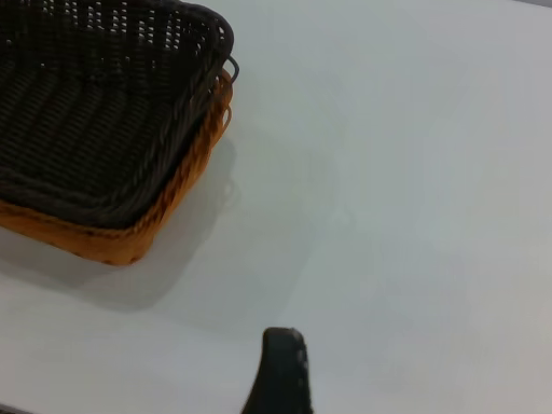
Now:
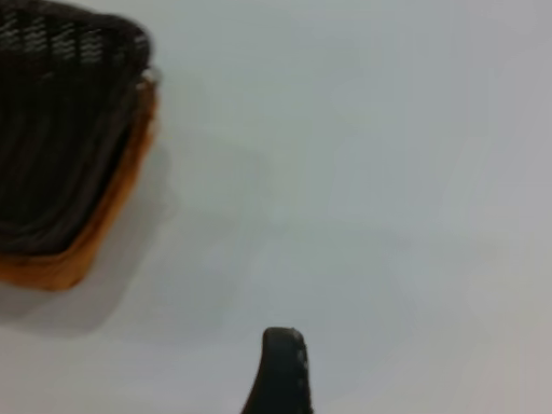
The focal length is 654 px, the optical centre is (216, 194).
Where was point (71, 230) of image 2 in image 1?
[140, 207]
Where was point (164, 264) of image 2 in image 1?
[221, 252]
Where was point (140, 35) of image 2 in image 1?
[221, 27]
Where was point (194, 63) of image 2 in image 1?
[268, 59]
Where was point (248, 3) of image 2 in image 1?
[326, 6]
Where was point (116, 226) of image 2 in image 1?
[178, 211]
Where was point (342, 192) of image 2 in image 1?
[404, 202]
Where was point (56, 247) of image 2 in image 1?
[124, 222]
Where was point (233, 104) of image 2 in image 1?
[302, 103]
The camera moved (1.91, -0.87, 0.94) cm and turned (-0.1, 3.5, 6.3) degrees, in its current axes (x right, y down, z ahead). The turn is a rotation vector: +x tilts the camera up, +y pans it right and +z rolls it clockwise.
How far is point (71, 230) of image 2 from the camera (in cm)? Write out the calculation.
Same point in image 1: (140, 207)
Lens distortion: small
Without the rotation = (140, 207) rotated by (0.1, -3.5, -6.3) degrees = (101, 217)
Parallax in x = 101 - 71 = 30 px
Pixels from centre = 101 - 216 = -115 px
Depth = (focal length * move right - pixels from centre * move ahead) / parallax = (654 * 1.91 - (-115) * 0.94) / 30 = (1249.14 - (-108.1)) / 30 = 1357.24 / 30 = 45.2 cm
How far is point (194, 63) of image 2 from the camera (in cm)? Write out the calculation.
Same point in image 1: (268, 59)
Lens distortion: small
Without the rotation = (268, 59) rotated by (0.1, -3.5, -6.3) degrees = (213, 55)
Parallax in x = 213 - 194 = 19 px
Pixels from centre = 213 - 216 = -3 px
Depth = (focal length * move right - pixels from centre * move ahead) / parallax = (654 * 1.91 - (-3) * 0.94) / 19 = (1249.14 - (-2.82)) / 19 = 1251.96 / 19 = 65.9 cm
